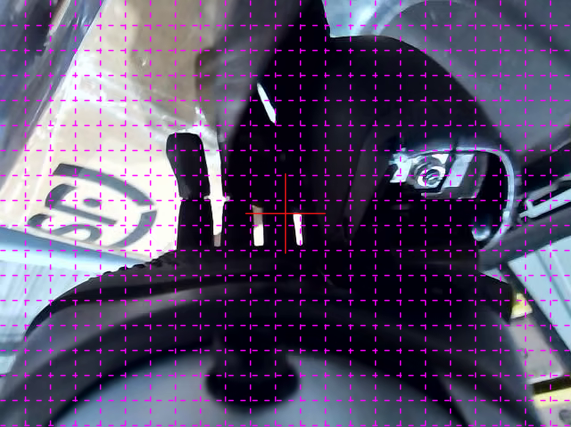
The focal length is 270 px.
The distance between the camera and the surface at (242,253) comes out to seven centimetres.
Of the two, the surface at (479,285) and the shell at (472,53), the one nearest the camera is the surface at (479,285).
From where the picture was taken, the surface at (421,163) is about five centimetres away.
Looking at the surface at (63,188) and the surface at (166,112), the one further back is the surface at (63,188).
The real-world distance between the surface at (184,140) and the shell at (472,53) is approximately nineteen centimetres.
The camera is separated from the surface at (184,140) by ten centimetres.
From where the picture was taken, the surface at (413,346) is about five centimetres away.
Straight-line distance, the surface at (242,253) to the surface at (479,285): six centimetres.
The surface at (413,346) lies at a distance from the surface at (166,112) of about fourteen centimetres.
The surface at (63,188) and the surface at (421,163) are nineteen centimetres apart.
